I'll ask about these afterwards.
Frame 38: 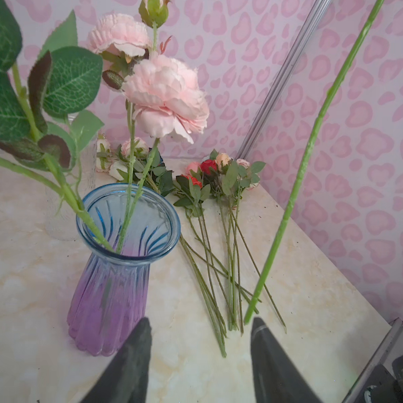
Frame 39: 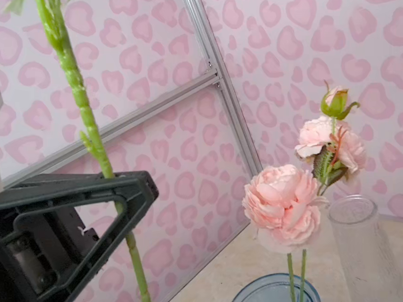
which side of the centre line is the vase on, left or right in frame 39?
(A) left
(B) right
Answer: (B) right
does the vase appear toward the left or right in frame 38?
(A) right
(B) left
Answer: (B) left
